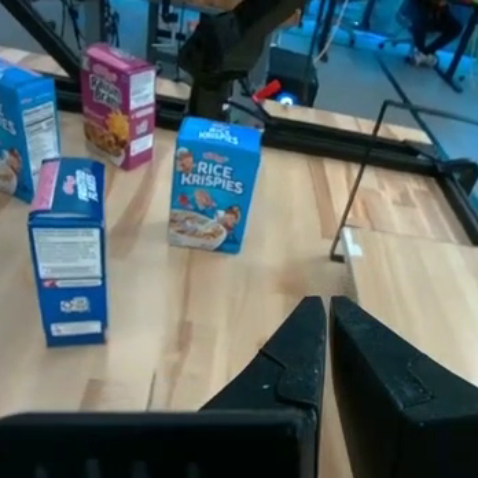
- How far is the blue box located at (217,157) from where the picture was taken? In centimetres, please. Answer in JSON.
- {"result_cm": 38.9}
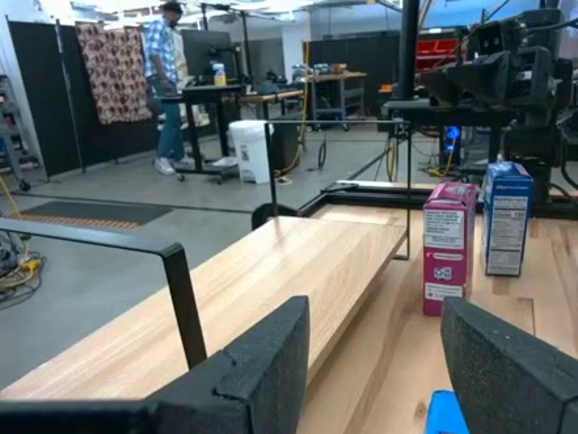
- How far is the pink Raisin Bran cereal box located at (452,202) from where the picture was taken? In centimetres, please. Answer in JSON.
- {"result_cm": 39.2}
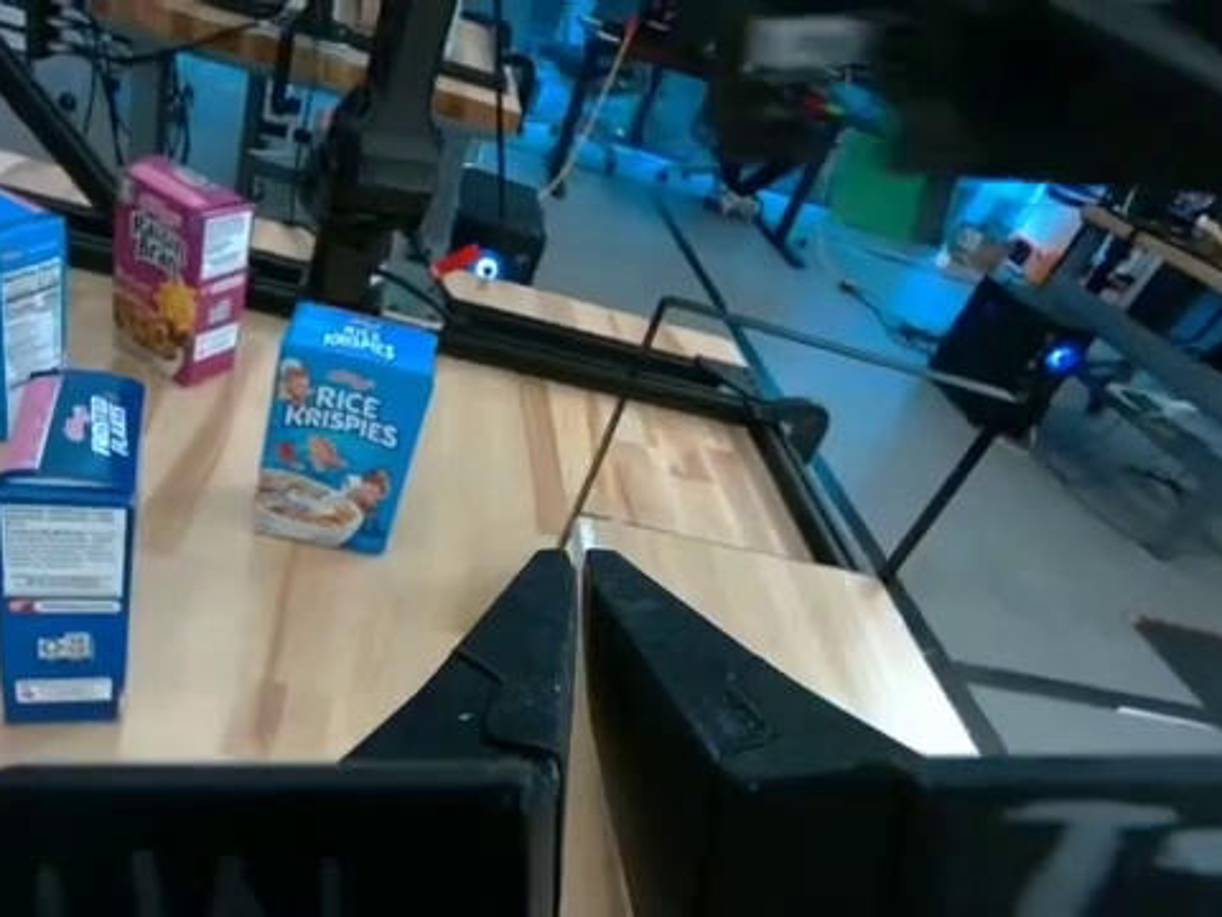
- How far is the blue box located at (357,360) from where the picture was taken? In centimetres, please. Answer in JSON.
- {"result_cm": 38.8}
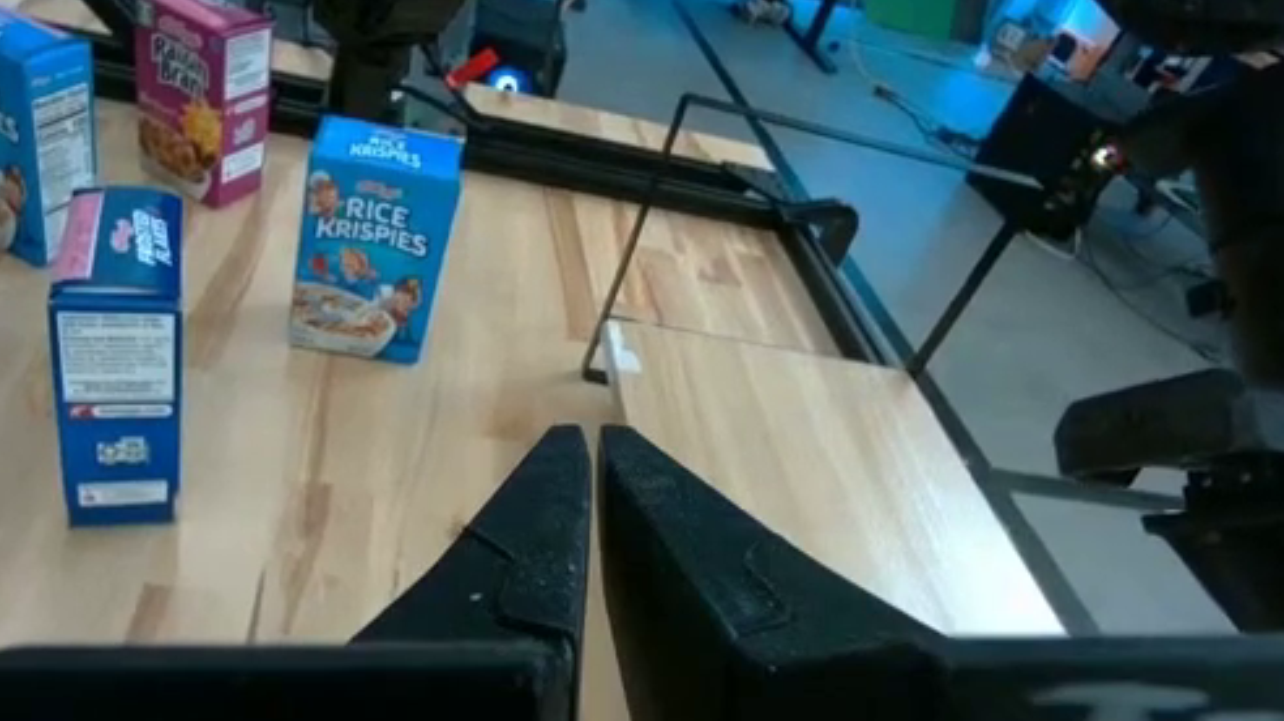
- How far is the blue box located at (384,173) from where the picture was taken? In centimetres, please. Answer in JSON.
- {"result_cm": 40.6}
